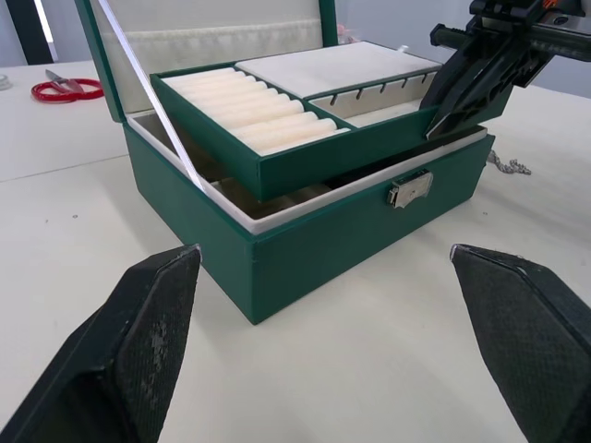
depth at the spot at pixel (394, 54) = 29.5 cm.
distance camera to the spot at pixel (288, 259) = 17.8 cm.
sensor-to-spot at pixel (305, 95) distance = 22.8 cm.
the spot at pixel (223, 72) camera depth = 26.9 cm.
